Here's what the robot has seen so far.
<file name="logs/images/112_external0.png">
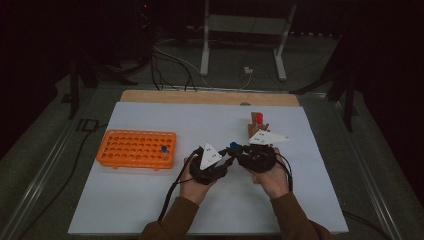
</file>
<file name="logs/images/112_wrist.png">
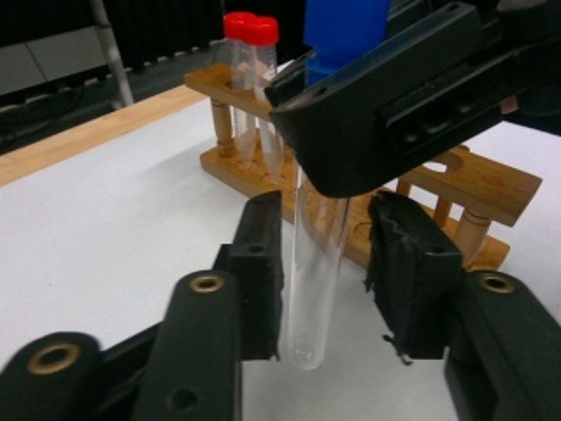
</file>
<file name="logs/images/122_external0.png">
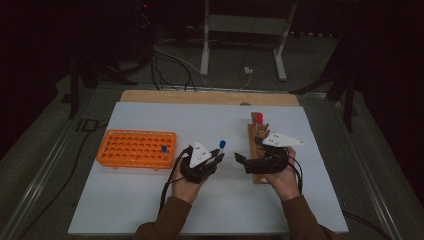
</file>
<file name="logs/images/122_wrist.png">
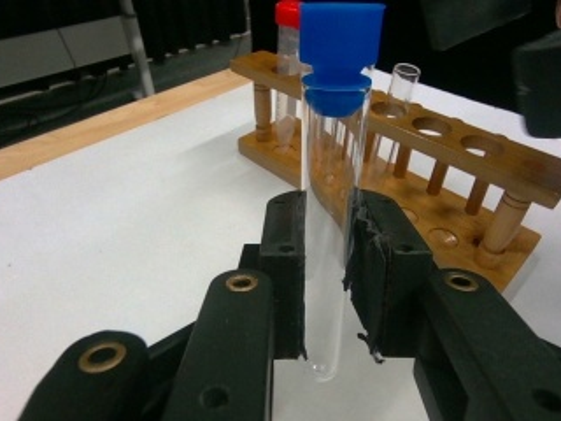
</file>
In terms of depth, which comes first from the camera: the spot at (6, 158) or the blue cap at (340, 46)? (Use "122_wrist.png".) the blue cap at (340, 46)
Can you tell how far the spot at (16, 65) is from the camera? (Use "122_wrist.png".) 140.4 centimeters
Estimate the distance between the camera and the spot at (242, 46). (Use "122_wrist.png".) 238.5 centimeters
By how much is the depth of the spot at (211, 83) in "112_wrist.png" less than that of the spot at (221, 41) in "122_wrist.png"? 214.9 centimeters
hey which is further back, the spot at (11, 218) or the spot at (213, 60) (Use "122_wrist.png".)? the spot at (213, 60)
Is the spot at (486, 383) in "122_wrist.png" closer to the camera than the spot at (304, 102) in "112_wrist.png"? yes
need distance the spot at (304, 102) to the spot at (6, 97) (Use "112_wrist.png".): 219.7 centimeters
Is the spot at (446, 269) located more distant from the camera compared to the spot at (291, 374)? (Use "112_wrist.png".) no
